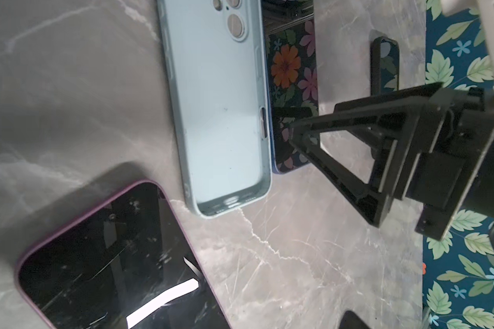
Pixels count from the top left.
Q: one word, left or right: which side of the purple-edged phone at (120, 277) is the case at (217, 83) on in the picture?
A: right
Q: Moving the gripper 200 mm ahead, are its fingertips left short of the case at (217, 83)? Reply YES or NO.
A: NO
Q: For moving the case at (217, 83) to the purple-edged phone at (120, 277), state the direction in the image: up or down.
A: down
